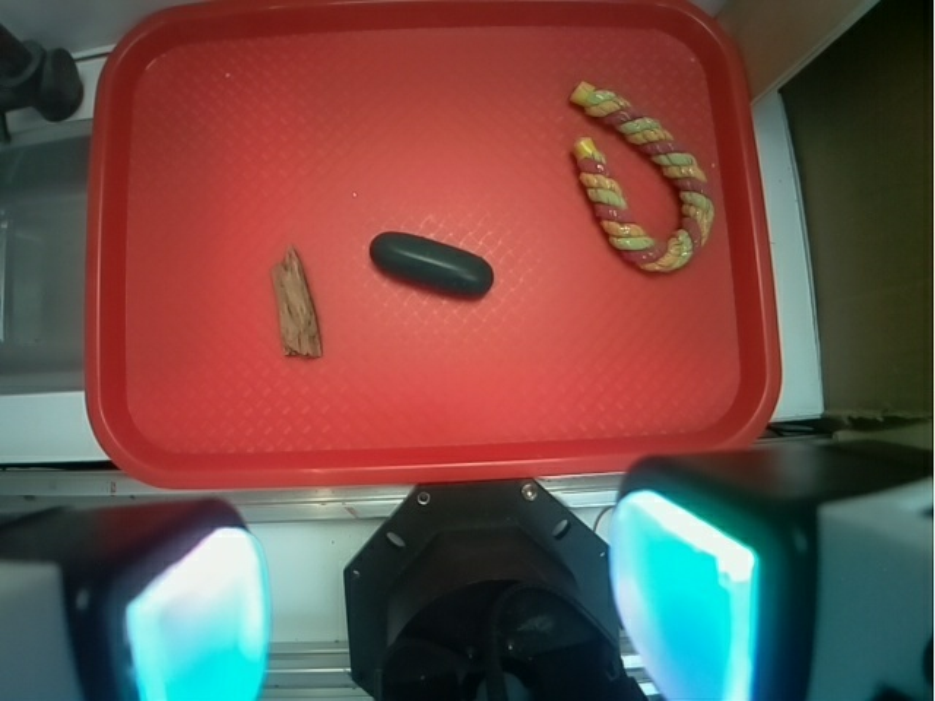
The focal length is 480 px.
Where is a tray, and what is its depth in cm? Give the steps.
Position in the image: (440, 440)
Endpoints: (89, 244), (767, 244)
Size in pixels = 767 - 89 = 678 px
Real size ≈ 39.8 cm
Depth = focal length * real size / size in pixels = 480 * 39.8 / 678 = 28.2 cm
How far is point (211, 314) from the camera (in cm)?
27.7
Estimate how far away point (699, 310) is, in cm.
28.7
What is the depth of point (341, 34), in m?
0.290
